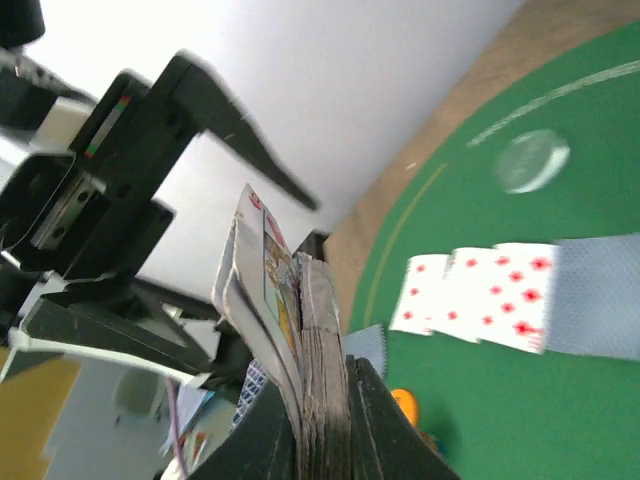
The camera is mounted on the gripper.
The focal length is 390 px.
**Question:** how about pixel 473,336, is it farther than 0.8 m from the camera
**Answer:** no

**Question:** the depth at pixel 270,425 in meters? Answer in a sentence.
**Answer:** From the lens, pixel 270,425 is about 0.062 m away.

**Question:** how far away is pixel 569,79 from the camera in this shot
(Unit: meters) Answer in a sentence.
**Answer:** The depth of pixel 569,79 is 0.359 m.

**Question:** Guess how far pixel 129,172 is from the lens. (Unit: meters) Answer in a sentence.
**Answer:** Pixel 129,172 lies at roughly 0.174 m from the camera.

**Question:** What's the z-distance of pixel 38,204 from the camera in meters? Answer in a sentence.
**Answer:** The camera is separated from pixel 38,204 by 0.167 m.

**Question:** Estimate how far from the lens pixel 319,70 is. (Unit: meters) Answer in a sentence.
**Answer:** From the look of it, pixel 319,70 is 0.563 m from the camera.

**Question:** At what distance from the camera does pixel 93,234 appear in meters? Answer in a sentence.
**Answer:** The camera's distance to pixel 93,234 comes out to 0.191 m.

